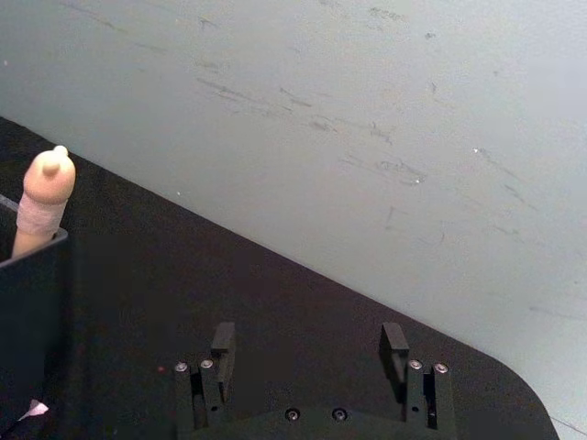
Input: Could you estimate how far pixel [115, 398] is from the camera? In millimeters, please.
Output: Around 255 millimetres
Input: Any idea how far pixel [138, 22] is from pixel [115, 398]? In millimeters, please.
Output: Around 390 millimetres
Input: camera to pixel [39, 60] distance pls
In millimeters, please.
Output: Around 465 millimetres
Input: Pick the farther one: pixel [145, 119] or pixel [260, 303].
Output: Pixel [145, 119]
